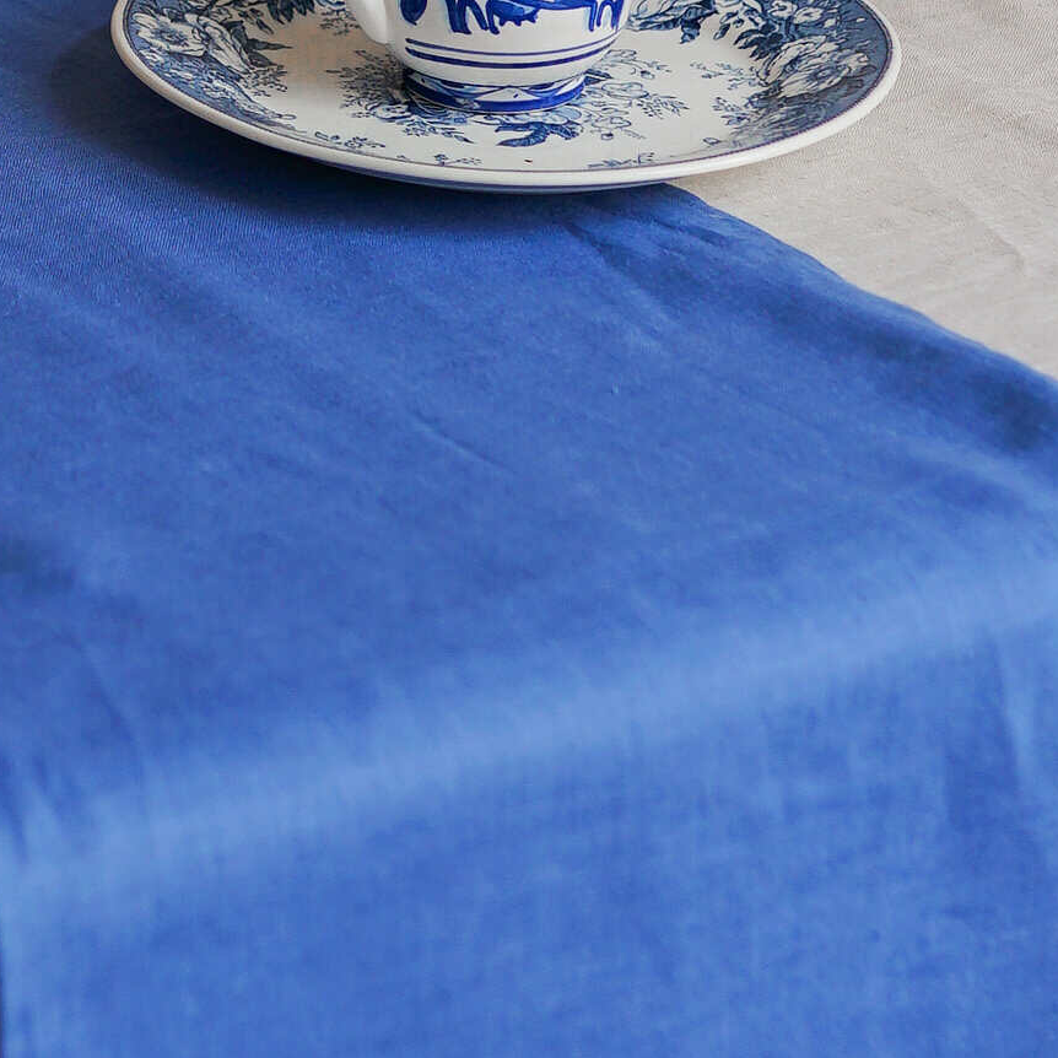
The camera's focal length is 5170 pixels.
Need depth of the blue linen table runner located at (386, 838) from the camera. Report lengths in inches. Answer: About 48.4 inches
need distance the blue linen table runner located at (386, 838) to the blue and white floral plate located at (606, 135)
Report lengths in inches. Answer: About 13.4 inches
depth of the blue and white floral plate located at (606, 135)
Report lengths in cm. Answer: About 151.1 centimeters
